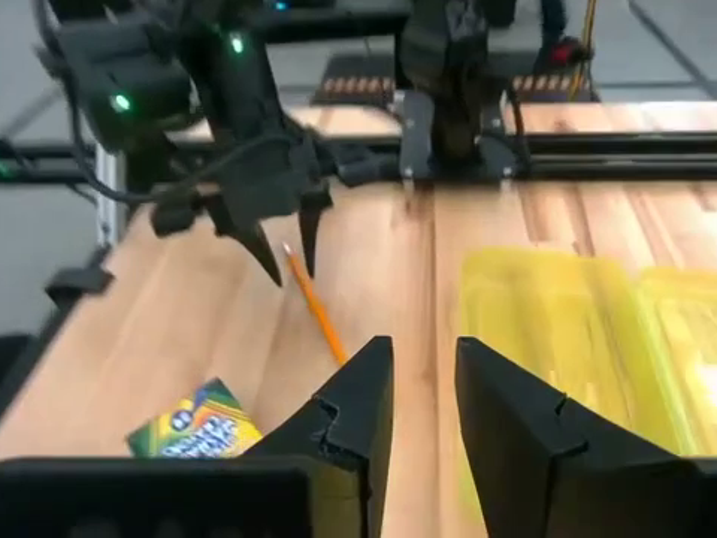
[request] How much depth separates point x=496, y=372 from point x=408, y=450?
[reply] 25.1 centimeters.
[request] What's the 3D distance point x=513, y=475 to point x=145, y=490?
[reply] 5.8 centimeters.
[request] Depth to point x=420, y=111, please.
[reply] 62.1 centimeters.
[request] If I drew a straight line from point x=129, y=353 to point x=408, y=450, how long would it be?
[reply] 25.0 centimeters.
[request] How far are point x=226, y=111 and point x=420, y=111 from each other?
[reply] 33.8 centimeters.
